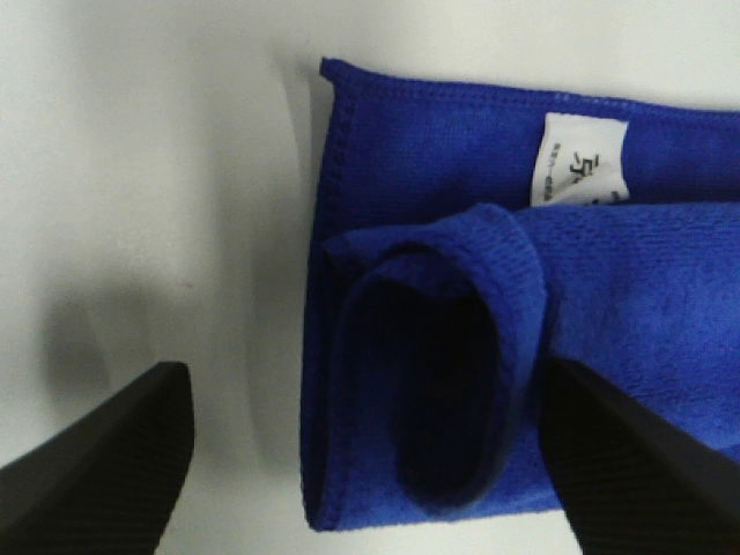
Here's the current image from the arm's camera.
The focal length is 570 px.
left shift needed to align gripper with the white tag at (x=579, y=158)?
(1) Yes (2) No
2
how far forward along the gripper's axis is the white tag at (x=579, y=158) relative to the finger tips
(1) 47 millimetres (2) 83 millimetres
1
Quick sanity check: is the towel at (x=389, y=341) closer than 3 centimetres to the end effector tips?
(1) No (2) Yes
2
